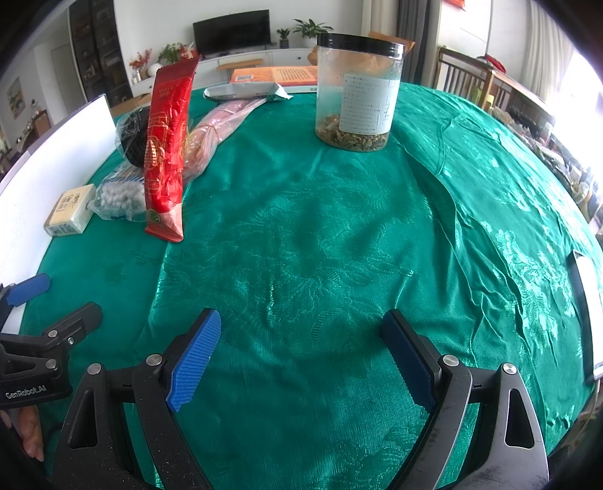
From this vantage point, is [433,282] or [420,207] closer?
[433,282]

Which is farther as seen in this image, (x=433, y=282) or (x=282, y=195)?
(x=282, y=195)

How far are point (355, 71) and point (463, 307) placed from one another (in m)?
0.199

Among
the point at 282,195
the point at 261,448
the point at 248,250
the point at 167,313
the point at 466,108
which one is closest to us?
the point at 261,448

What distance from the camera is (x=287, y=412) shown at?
0.090 m

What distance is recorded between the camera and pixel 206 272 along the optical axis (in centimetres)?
13.7

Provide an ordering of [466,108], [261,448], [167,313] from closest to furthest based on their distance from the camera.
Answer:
[261,448], [167,313], [466,108]

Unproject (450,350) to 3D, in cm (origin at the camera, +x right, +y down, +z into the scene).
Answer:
(8.5, 5.6, 10.1)

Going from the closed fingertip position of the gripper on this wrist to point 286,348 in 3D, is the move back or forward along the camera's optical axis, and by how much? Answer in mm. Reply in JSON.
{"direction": "back", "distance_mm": 19}

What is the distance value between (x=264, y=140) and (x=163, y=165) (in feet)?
0.429

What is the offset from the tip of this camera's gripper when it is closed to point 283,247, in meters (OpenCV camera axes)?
(-0.010, -0.038, 0.017)

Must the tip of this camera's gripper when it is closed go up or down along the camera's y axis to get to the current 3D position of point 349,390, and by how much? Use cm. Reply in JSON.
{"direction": "down", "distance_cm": 3.1}

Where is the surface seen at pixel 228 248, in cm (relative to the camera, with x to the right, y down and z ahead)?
(-4.5, -0.1, 14.8)

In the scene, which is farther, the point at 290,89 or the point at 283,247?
the point at 290,89

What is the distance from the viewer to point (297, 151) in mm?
215

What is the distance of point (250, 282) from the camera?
0.133 m

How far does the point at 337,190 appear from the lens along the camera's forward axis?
0.583 feet

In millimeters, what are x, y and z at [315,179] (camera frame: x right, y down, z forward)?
(14, -58, 186)

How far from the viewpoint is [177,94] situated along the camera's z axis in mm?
111

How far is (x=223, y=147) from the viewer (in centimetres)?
22.7

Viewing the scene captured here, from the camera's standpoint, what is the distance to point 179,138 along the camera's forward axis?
0.427ft

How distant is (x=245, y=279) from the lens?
134 mm

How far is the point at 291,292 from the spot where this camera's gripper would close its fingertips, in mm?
14

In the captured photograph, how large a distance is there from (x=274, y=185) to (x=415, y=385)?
0.166m

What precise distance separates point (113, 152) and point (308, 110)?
1.042ft

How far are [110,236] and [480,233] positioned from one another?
32.1cm

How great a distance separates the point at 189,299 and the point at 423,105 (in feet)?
1.590
